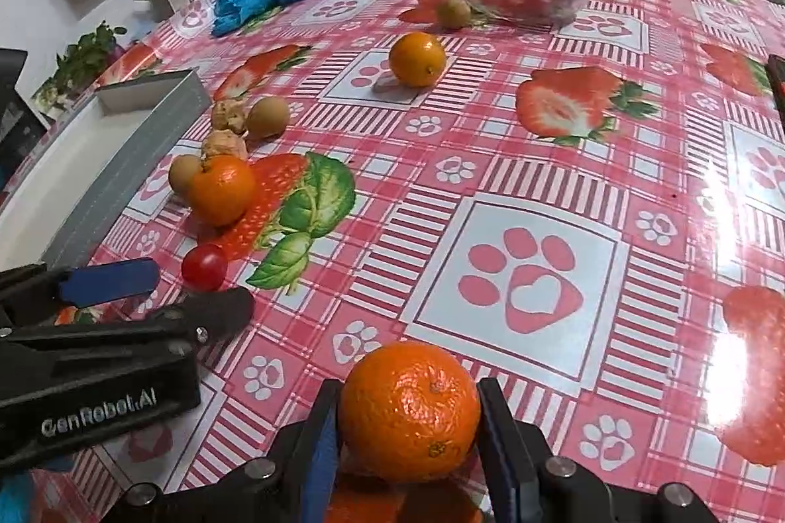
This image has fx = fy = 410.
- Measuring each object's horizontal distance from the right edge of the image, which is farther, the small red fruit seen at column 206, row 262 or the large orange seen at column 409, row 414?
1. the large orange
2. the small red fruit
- 2
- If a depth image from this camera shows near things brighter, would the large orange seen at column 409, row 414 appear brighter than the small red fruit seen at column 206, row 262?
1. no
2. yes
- 2
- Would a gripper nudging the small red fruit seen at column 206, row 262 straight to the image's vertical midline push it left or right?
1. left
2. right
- 2
